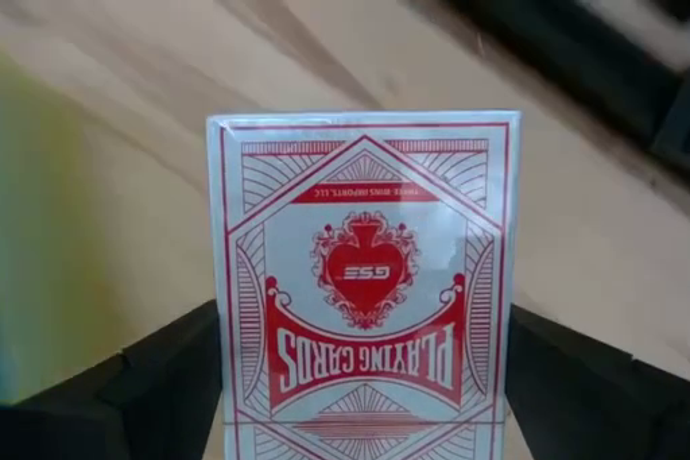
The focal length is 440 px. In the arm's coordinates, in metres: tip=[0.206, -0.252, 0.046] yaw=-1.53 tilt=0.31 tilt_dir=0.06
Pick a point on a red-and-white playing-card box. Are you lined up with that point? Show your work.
Red-and-white playing-card box: at (364, 270)
Where the gripper would land: (364, 320)
Error right in the image: about -0.001 m
Error up in the image: about 0.014 m
Image right, in the arm's axes = (cos(yaw), sin(yaw)) = (cos(-1.53), sin(-1.53)) = (0.041, -0.999)
Image up, in the arm's axes = (-sin(yaw), cos(yaw)) = (0.999, 0.041)
Move = error right * image right + error up * image up = -0.001 * (0.041, -0.999) + 0.014 * (0.999, 0.041) = (0.014, 0.002) m
Target = tip + move = (0.206, -0.252) + (0.014, 0.002) = (0.220, -0.250) m
Length of the move = sqrt(0.014^2 + 0.002^2) = 0.014 m
Lined up (within 0.02 m)? 0.014 < 0.02, so yes
